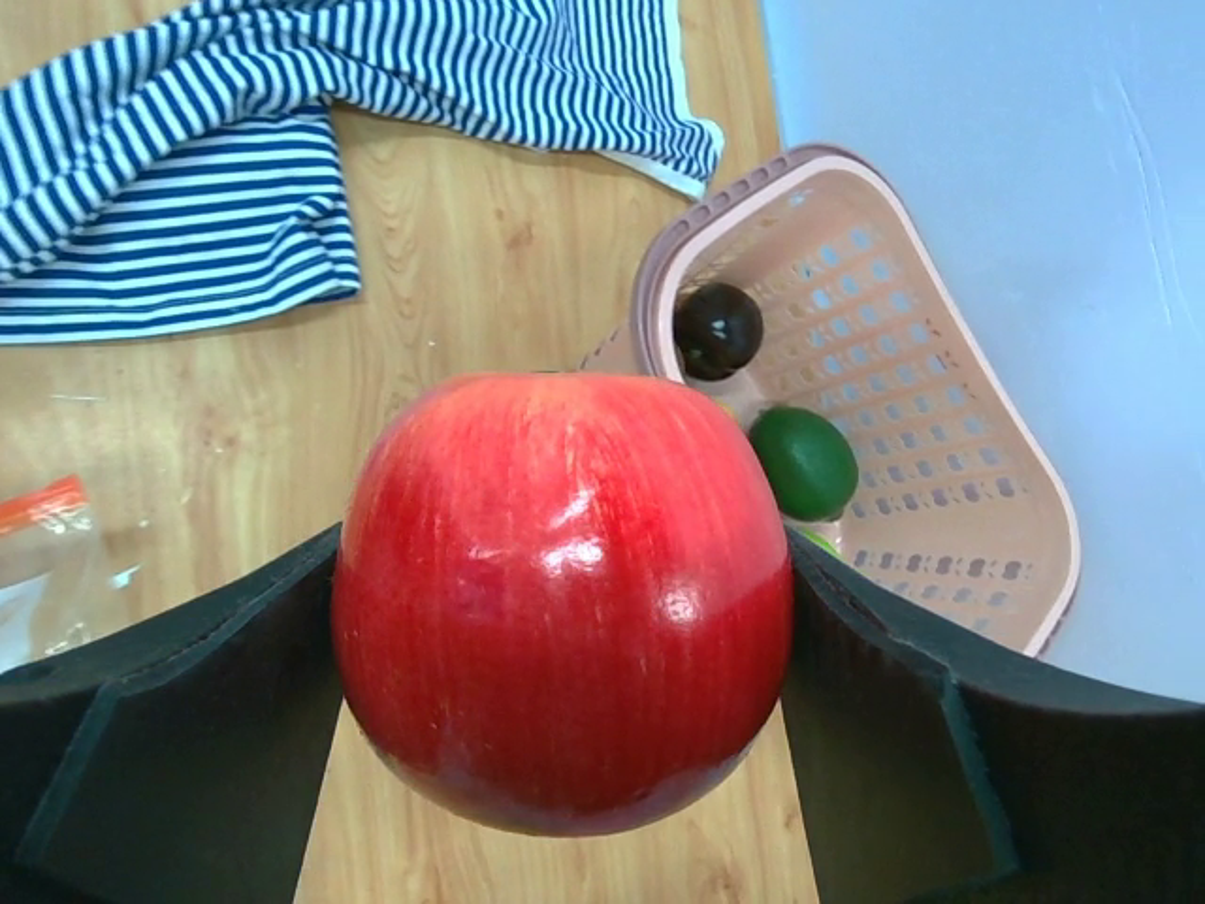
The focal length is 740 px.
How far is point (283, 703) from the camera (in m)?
0.11
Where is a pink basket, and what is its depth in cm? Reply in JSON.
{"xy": [961, 516], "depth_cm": 47.6}
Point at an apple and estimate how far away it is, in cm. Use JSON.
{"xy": [562, 597], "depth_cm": 9.4}
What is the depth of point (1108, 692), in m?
0.07
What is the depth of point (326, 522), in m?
0.41
